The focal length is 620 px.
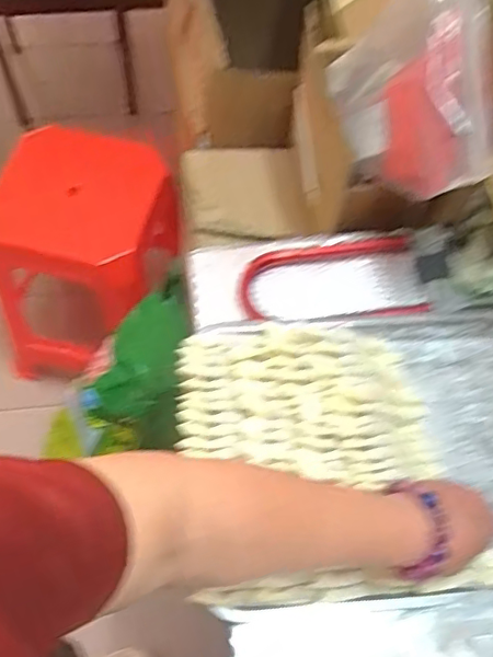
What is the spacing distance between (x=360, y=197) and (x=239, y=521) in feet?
1.629

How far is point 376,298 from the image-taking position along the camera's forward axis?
2.339 feet

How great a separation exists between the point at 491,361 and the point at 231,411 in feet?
0.970

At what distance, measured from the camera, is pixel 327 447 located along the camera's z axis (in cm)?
58.0

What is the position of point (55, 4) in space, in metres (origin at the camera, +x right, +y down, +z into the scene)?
(-0.429, -0.712, 1.504)

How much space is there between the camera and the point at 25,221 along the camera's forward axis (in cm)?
114.5

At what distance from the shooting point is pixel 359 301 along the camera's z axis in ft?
2.340

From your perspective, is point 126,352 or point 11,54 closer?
point 126,352

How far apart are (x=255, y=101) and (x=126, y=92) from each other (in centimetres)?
129.9

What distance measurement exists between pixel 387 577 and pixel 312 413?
16.8 centimetres

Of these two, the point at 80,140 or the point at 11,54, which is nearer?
the point at 80,140

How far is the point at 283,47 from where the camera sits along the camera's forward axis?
50.75 inches

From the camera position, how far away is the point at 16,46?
2.025 metres

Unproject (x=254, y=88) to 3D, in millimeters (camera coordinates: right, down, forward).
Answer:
(11, -334, 940)

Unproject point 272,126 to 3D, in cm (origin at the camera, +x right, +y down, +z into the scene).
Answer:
(3.9, -29.9, 99.5)

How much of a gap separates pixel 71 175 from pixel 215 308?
62.0cm

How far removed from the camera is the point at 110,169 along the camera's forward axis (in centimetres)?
119.5

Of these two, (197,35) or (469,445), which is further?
(197,35)

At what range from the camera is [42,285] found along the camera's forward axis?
160.9 cm

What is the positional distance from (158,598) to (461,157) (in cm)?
96.0

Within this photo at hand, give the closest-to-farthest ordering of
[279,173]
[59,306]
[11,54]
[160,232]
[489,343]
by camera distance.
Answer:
[489,343] < [279,173] < [160,232] < [59,306] < [11,54]

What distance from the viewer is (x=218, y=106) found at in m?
0.985

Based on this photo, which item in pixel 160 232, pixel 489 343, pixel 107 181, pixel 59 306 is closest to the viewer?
pixel 489 343
